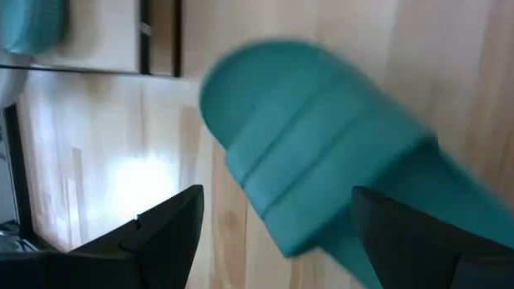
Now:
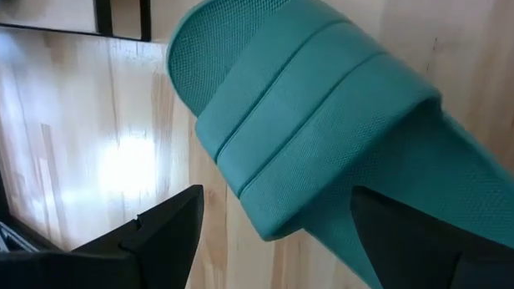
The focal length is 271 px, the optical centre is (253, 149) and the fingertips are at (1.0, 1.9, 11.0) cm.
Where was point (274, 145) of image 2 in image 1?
[294, 175]
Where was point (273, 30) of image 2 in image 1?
[292, 80]
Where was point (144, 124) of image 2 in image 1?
[171, 150]
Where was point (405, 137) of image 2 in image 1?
[407, 170]
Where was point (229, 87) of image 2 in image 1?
[253, 125]
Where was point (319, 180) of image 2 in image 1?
[334, 206]
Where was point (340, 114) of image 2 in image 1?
[349, 152]
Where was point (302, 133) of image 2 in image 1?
[318, 166]
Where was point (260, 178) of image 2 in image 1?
[283, 202]
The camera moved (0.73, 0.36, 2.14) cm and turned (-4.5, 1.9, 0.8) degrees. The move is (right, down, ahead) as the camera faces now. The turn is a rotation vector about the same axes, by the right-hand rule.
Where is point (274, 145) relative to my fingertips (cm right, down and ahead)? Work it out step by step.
Same point in image 1: (294, 175)
Lens distortion: small, but there's too little parallax to triangulate reliably
Depth by eye ≈ 11.5 cm
Right of the camera = (x - centre x) × depth / focal length = (274 - 253) × 11.5 / 271 = 0.9 cm
Down from the camera = (y - centre y) × depth / focal length = (145 - 149) × 11.5 / 271 = -0.2 cm
Offset = (right, down, depth) - fingertips = (0.9, -0.2, 11.5) - (1.0, 1.9, 11.0) = (-0.1, -2.1, 0.5) cm
Would closing now pinch that exact spot? maybe
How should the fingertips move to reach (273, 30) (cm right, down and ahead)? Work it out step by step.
Same point in image 1: (292, 80)
Lens distortion: small
With the camera's turn undone = (292, 80) rotated by (4.5, -1.9, -0.8) degrees = (283, 57)
Disparity in y = 57 - 30 = 27 px
Pixels from centre = 57 - 149 = -92 px
Depth = (focal length × move down - pixels from centre × move ahead) / disparity = (271 × 0.36 - (-92) × 2.14) / 27 = (97.56 - (-196.88)) / 27 = 294.44 / 27 = 10.9 cm
Right of the camera = (x - centre x) × depth / focal length = (273 - 253) × 10.9 / 271 = 0.8 cm
Down from the camera = (y - centre y) × depth / focal length = (30 - 149) × 10.9 / 271 = -4.8 cm
Offset = (right, down, depth) - fingertips = (0.8, -4.8, 10.9) - (1.0, 1.9, 11.0) = (-0.2, -6.7, -0.1) cm
Would closing now pinch that exact spot? no
